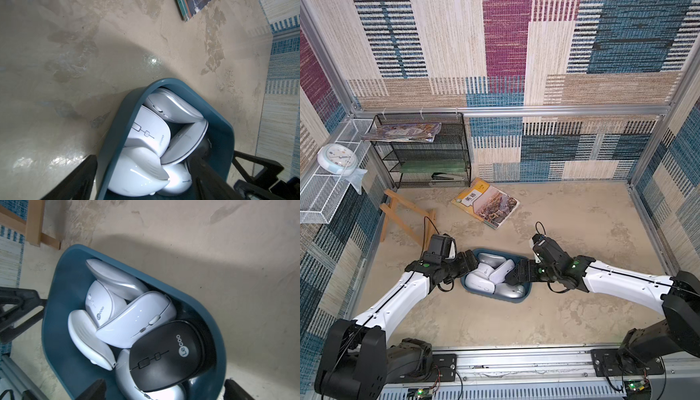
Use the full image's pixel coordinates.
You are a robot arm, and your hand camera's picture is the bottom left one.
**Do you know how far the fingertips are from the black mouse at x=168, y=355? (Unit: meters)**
About 0.035 meters

